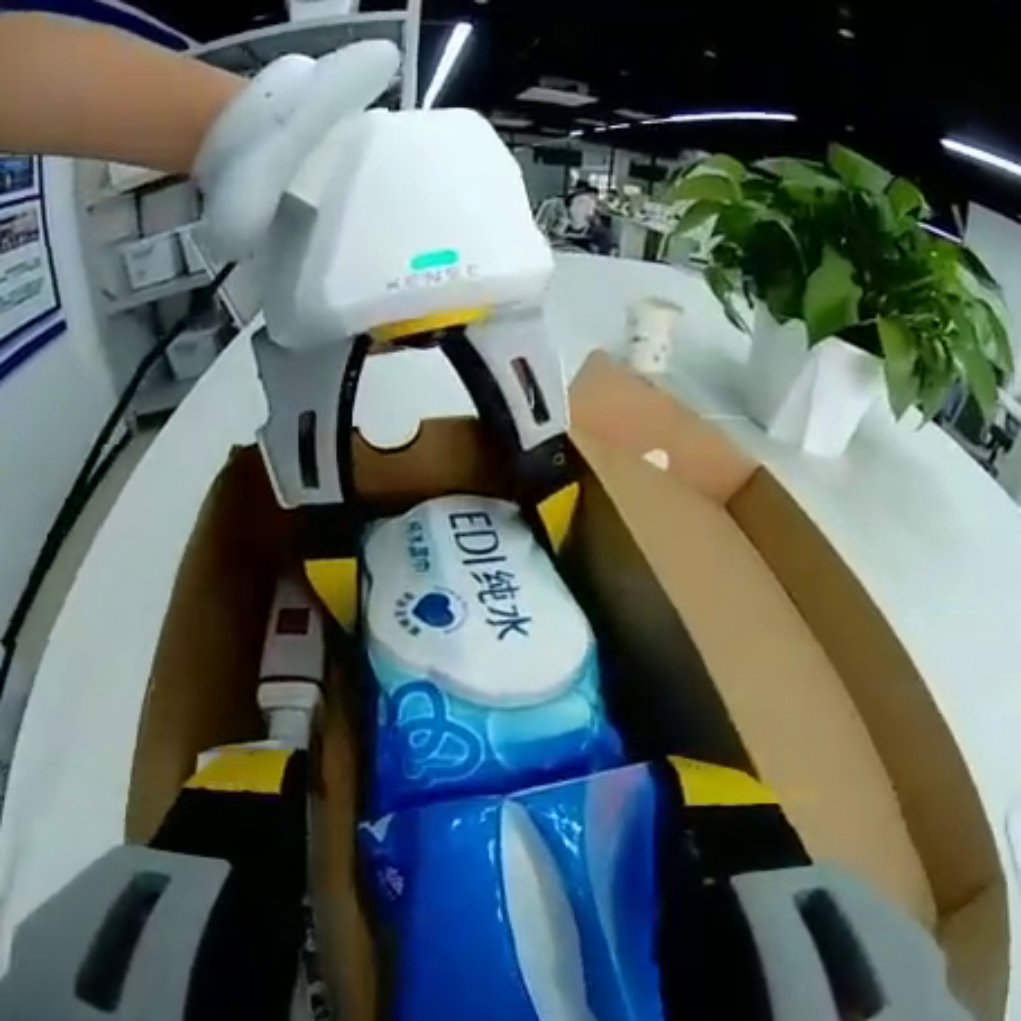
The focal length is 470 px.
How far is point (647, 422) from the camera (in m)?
0.235
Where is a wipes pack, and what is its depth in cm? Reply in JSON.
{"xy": [476, 633], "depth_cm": 15.2}
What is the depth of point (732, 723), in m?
0.104
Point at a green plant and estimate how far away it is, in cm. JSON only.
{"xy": [826, 241], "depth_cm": 25.2}
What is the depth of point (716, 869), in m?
0.055
